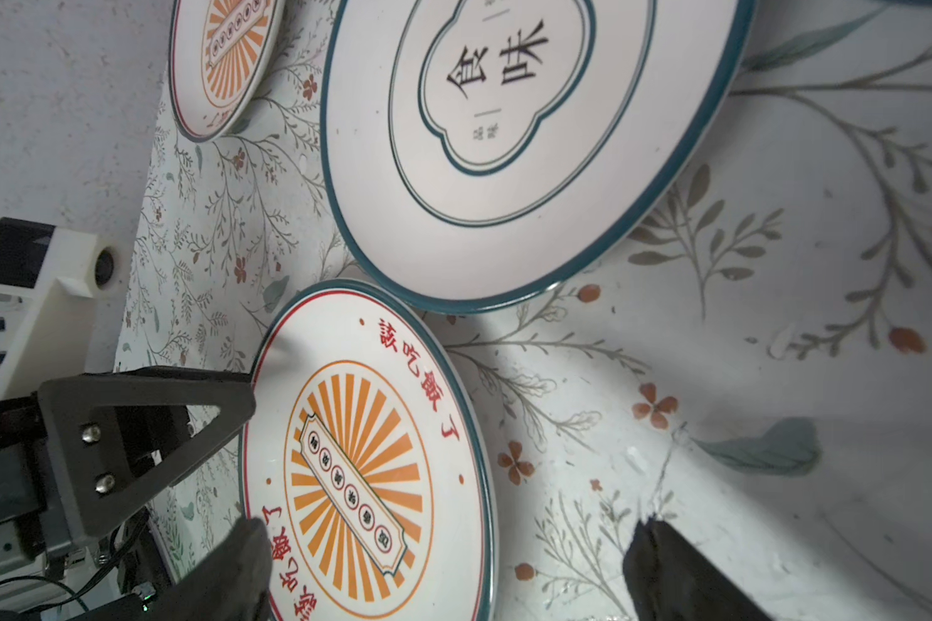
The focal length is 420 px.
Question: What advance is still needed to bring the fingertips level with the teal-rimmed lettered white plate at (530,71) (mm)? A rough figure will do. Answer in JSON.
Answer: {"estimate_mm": 113}

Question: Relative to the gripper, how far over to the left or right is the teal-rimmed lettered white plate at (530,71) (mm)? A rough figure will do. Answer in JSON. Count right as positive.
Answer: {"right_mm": 29}

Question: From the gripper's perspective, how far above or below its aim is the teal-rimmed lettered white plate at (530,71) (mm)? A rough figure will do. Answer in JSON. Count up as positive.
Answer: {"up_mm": 90}

